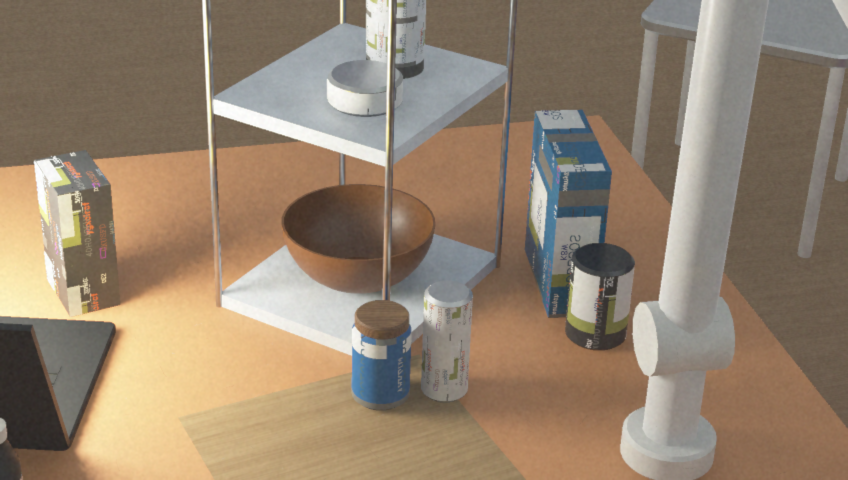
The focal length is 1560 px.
Verify: width of the jar > 0.1 m? (Y/N)
N
